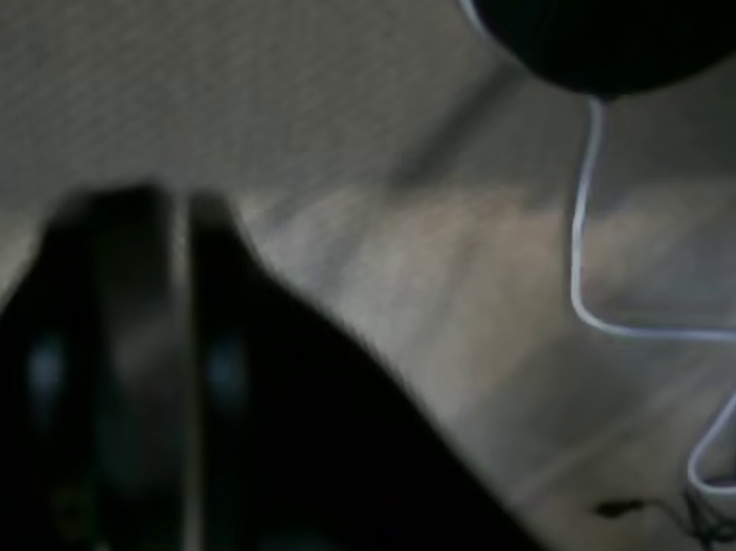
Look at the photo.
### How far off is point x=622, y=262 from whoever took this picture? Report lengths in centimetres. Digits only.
43.0

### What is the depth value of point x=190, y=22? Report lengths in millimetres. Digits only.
316

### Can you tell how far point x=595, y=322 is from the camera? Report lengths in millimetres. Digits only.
449

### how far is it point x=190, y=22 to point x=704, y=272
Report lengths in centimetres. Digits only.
24.6

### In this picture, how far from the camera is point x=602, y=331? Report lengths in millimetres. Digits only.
453

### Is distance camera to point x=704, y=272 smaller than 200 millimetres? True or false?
false

